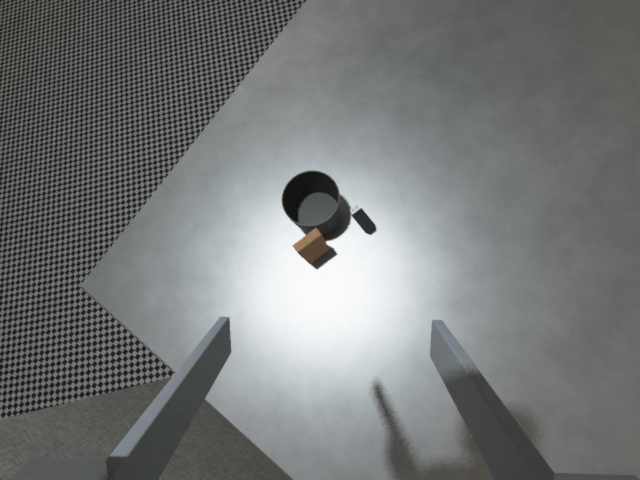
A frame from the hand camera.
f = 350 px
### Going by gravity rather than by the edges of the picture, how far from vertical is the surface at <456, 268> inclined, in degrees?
roughly 90 deg

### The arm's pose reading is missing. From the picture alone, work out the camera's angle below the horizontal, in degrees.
roughly 74 deg

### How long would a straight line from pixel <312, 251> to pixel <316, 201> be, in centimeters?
roughly 9.4 cm

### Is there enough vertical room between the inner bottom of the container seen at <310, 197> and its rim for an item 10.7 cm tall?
no

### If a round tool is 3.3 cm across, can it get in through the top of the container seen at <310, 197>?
yes

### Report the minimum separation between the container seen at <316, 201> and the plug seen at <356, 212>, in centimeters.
roughly 1.2 cm

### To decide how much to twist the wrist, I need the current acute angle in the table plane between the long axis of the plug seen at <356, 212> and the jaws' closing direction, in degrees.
roughly 53 deg

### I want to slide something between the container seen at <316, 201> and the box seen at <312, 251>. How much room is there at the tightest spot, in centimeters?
roughly 0.8 cm

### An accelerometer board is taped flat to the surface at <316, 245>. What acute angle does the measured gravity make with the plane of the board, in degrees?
roughly 0 deg

